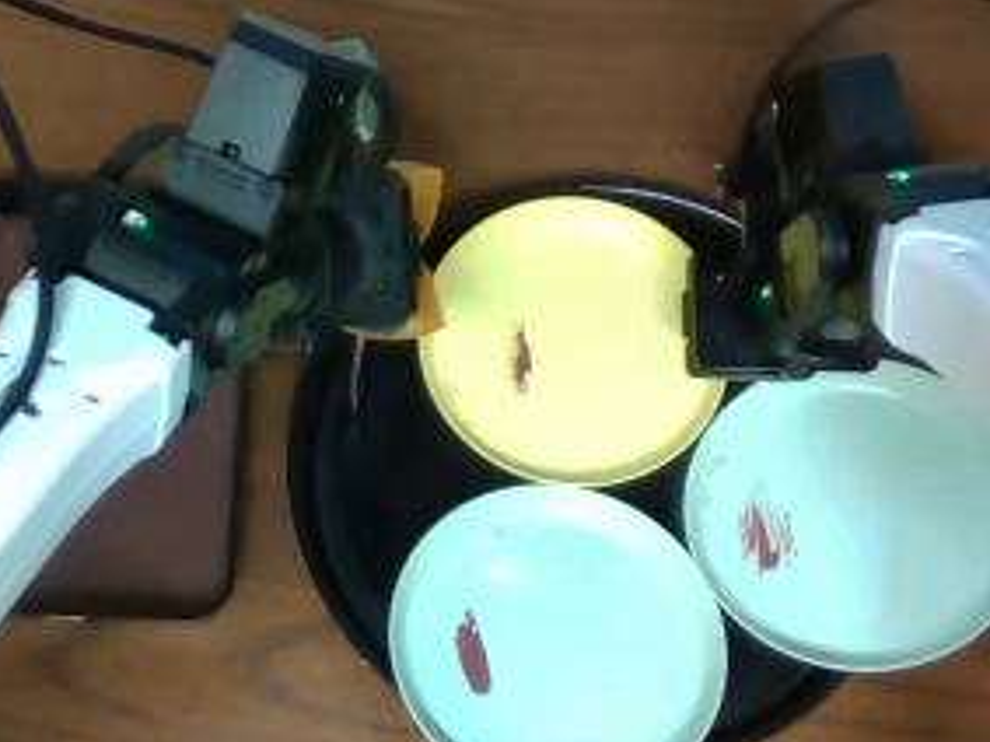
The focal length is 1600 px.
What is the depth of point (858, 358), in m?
0.86
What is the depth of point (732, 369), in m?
0.85
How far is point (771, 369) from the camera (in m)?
0.85
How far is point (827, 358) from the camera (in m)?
0.85
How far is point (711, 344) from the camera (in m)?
0.85
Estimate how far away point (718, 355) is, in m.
0.85
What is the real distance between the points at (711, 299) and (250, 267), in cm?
36.7
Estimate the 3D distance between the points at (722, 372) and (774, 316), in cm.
5.5
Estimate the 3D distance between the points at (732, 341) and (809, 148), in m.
0.12
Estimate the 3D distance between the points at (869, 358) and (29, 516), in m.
0.53
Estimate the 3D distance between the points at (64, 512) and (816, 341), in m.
0.45
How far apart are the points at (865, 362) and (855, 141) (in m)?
0.16
